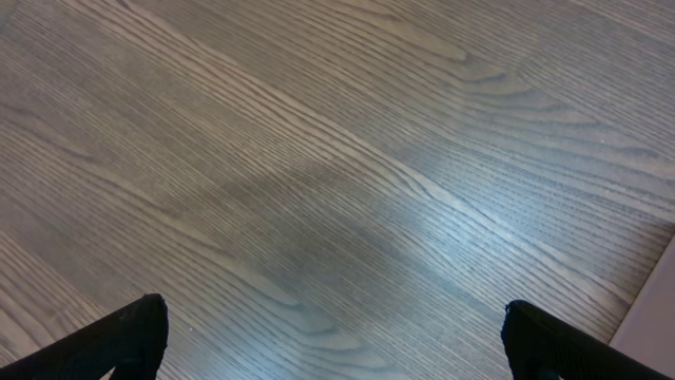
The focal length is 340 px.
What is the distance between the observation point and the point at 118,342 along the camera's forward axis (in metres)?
0.074

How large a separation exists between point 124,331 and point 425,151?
28.5 centimetres

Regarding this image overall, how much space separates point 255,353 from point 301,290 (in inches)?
2.90

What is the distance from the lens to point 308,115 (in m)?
0.337

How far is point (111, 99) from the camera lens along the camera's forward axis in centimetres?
36.5

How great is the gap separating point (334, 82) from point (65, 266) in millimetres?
338

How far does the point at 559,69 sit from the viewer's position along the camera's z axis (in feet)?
1.026

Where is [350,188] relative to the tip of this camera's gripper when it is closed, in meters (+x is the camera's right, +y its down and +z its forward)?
(0.012, -0.036, 0.231)

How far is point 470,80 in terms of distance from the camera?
0.321 meters

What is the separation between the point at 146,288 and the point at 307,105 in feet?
0.804

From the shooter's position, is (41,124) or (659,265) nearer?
(659,265)

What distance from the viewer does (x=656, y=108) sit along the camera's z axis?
30.0 cm

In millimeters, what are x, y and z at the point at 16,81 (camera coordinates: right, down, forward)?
(-363, -123, 381)

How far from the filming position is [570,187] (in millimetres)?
303

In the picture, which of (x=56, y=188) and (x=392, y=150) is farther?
(x=56, y=188)

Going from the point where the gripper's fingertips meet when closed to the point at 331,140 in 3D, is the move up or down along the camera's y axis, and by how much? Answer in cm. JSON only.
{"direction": "up", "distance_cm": 8.2}

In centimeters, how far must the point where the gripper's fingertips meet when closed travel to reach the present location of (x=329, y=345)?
24.6

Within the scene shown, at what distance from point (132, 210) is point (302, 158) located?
0.608 feet

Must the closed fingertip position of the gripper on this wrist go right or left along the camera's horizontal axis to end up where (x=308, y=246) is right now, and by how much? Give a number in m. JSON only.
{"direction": "left", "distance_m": 0.028}

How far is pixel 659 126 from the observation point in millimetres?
299

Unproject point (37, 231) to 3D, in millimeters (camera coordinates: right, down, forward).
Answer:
(-322, 43, 362)

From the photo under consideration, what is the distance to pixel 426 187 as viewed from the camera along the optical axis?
31.8 centimetres

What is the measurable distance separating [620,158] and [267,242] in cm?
32.9

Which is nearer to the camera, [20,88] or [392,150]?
[392,150]

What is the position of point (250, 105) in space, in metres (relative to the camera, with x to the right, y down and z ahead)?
(-0.090, -0.087, 0.345)
